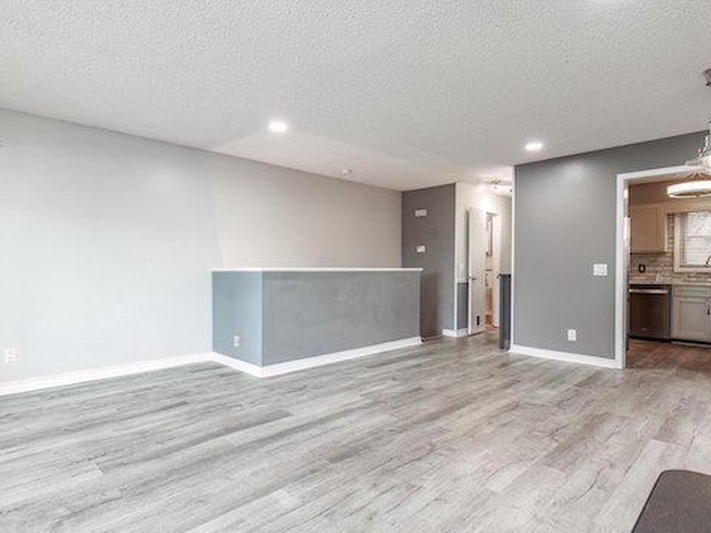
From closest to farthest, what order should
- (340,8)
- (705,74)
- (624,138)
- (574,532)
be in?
(574,532)
(340,8)
(705,74)
(624,138)

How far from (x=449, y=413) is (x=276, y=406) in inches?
54.8

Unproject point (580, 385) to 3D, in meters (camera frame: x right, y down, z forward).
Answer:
(2.17, 1.16, 4.08)

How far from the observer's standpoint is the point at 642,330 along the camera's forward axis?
664 centimetres

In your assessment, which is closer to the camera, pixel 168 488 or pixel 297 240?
pixel 168 488

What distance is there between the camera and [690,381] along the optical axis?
4285 millimetres

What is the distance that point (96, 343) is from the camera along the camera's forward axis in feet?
13.5

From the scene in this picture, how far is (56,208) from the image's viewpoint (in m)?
3.88

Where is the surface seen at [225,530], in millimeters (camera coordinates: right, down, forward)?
(-575, 1160, 1777)

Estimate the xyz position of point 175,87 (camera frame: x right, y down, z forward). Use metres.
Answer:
(-1.40, -1.39, 3.23)

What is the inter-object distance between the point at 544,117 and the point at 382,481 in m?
3.40

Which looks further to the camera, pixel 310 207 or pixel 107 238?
pixel 310 207

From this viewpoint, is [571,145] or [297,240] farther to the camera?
[297,240]

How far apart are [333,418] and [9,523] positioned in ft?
6.24

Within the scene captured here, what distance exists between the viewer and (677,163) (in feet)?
14.5

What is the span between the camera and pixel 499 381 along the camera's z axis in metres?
4.20

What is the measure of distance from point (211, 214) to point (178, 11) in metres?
2.95

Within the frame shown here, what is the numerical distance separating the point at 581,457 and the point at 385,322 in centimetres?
327

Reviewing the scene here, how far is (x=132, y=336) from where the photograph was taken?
435cm

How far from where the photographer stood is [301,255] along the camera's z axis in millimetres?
5989

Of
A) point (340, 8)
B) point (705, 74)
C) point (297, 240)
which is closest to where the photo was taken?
point (340, 8)

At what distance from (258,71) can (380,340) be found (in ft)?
12.0

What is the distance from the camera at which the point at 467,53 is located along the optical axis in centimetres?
273
